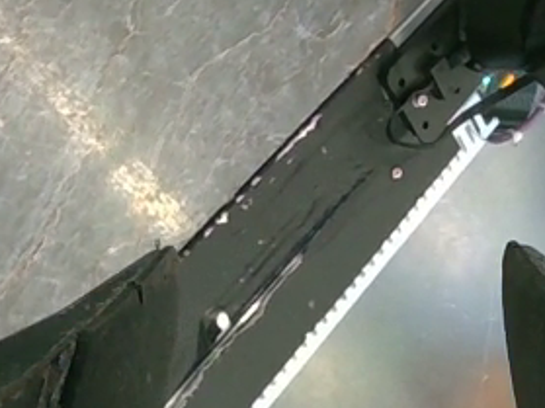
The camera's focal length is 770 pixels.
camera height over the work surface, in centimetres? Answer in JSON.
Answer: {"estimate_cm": 39.8}
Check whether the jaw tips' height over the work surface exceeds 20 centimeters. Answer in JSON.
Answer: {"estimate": true}
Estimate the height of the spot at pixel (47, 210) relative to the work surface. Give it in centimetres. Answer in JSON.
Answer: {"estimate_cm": 0.0}
